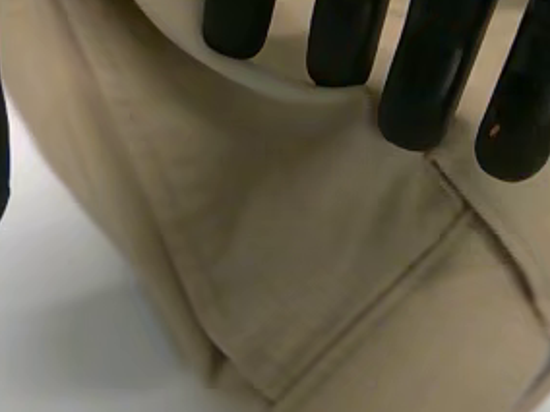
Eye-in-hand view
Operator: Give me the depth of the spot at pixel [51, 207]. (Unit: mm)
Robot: 189
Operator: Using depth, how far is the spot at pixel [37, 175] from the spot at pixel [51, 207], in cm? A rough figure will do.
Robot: 1
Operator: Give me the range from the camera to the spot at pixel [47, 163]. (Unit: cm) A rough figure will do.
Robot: 20
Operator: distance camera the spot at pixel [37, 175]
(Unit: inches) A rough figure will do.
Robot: 8
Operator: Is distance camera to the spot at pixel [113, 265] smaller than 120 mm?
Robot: no
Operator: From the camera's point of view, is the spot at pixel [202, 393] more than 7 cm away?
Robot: yes
